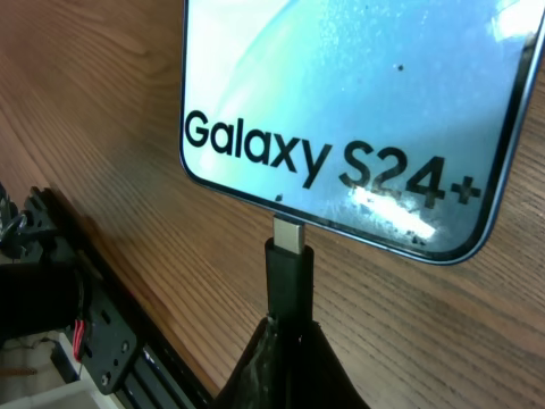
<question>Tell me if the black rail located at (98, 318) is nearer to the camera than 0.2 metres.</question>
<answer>no</answer>
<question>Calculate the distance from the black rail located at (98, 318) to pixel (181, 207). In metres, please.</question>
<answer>0.127</answer>
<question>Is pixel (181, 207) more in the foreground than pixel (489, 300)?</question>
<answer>no</answer>
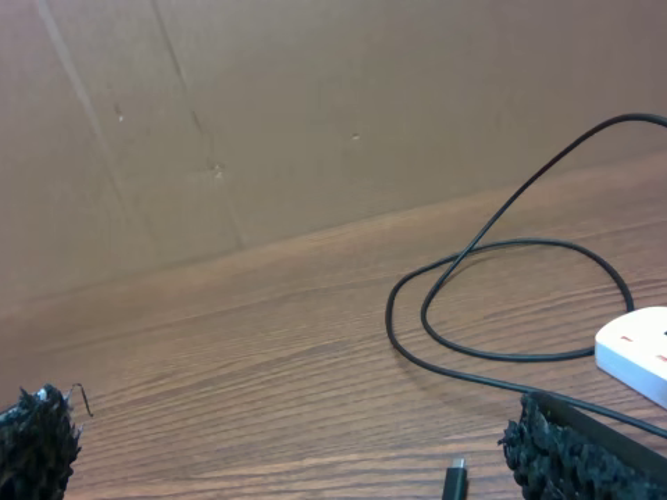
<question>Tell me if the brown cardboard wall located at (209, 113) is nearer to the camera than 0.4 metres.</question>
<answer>no</answer>
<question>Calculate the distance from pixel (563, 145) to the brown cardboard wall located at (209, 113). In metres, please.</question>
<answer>0.455</answer>
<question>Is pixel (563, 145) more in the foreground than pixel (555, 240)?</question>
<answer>no</answer>
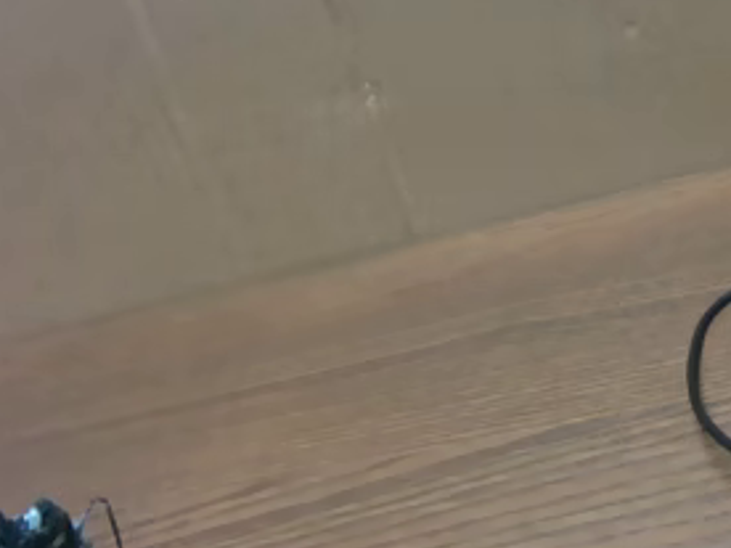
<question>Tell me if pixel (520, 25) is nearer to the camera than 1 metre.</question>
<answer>yes</answer>
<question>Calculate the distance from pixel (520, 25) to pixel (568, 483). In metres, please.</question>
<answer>0.334</answer>
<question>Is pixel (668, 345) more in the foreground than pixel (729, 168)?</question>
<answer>yes</answer>
